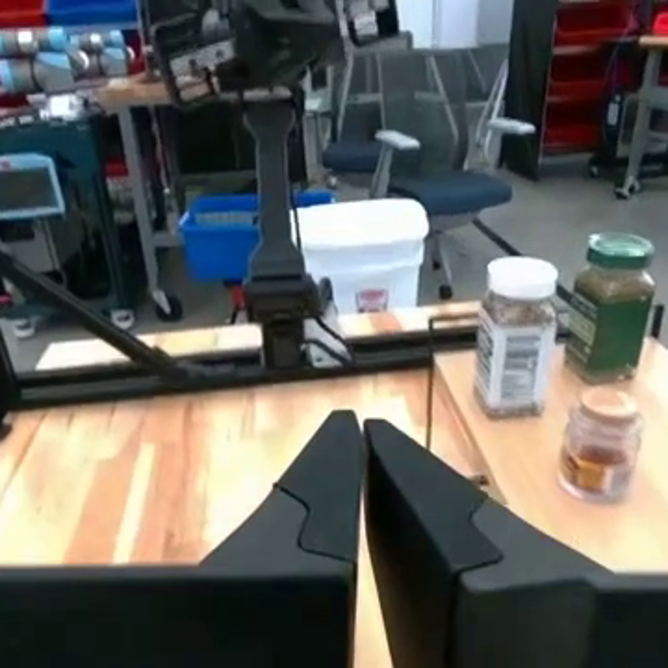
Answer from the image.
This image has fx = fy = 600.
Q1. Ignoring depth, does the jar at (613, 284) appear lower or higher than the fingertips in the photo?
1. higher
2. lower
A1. 1. higher

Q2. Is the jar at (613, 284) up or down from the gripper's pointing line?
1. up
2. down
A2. 2. down

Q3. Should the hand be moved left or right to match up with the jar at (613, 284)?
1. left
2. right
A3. 2. right

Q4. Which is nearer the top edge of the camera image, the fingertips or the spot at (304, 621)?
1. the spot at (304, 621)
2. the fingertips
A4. 2. the fingertips

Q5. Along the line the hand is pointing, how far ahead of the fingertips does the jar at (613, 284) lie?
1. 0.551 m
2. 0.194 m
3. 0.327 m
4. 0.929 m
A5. 3. 0.327 m

